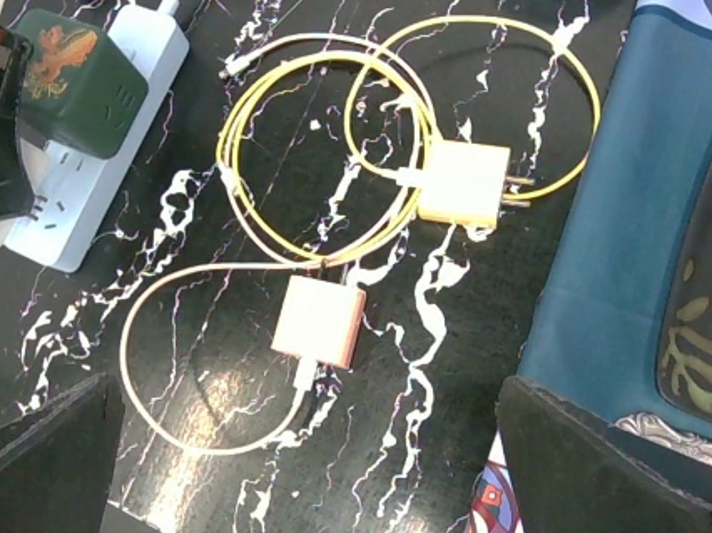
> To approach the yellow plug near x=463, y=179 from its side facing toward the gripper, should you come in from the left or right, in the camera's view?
left
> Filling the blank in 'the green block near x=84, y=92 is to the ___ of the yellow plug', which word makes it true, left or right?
left
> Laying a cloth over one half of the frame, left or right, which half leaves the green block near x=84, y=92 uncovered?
right
